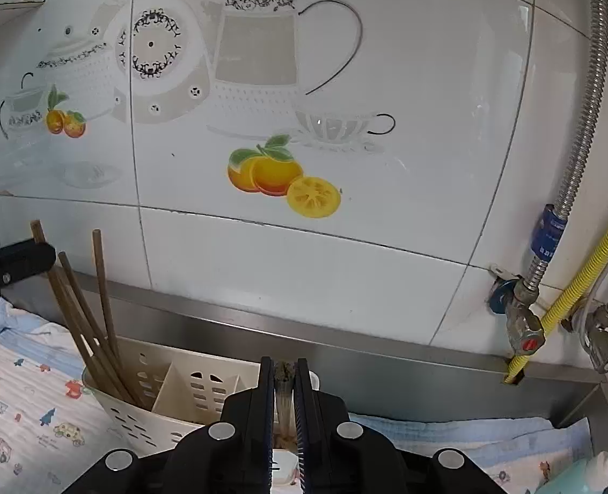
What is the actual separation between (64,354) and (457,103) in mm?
554

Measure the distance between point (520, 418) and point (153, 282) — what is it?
1.749 ft

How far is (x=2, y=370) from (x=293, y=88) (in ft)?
1.764

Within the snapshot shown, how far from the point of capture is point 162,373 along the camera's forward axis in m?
0.272

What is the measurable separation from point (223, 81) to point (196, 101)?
3.0 cm

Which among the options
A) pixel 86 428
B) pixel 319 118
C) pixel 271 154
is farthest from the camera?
pixel 86 428

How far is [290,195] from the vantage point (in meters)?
0.283

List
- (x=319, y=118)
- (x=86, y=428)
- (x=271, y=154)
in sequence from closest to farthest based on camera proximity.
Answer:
(x=319, y=118)
(x=271, y=154)
(x=86, y=428)

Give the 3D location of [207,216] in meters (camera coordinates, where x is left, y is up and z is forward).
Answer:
(0.091, 0.031, 0.306)

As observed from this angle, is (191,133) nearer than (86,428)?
Yes

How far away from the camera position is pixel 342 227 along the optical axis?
11.46 inches

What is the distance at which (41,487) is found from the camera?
0.666 feet

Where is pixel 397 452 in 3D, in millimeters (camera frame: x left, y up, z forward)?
(-24, -49, 67)

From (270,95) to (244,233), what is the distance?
13.0 cm

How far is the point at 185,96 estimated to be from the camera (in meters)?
0.248

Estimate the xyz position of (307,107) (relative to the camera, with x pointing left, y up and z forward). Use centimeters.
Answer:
(-0.4, 10.9, 24.3)

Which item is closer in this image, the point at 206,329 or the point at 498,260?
the point at 498,260

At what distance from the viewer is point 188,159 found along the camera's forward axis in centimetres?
27.8

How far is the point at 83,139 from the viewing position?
0.905ft

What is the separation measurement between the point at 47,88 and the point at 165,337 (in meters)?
0.329

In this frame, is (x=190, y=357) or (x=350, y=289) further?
(x=350, y=289)

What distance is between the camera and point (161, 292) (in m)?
0.363

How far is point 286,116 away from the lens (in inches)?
9.81
